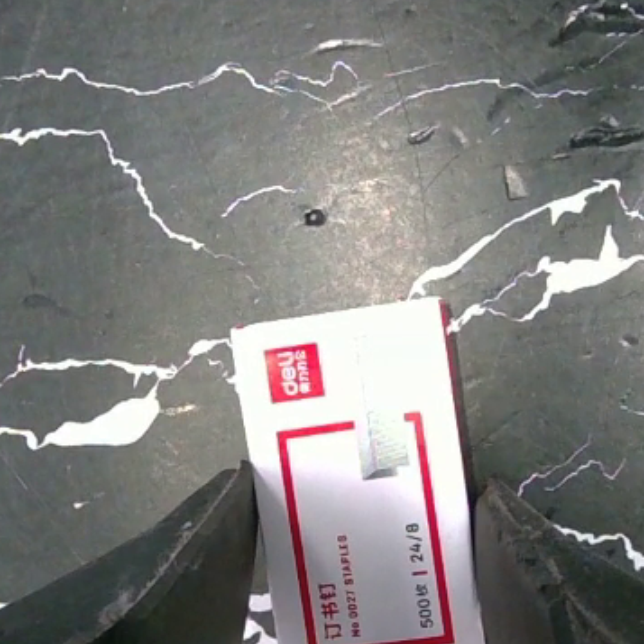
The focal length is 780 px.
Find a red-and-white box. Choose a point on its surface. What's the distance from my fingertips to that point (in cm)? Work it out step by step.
Where the fingertips would meet: pixel (361, 496), depth ≈ 14.9 cm
Red-and-white box: pixel (354, 415), depth ≈ 14.0 cm
Ahead = object depth - fingertip depth = 14.0 - 14.9 = -0.9 cm
Right of the fingertips ≈ -0.1 cm
Down from the fingertips ≈ -1.5 cm
Total distance = √(ahead² + right² + down²) = √((-0.9)² + (-0.1)² + (-1.5)²) = 1.8 cm
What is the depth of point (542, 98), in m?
0.15
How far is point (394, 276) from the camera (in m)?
0.15
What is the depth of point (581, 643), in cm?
7.5
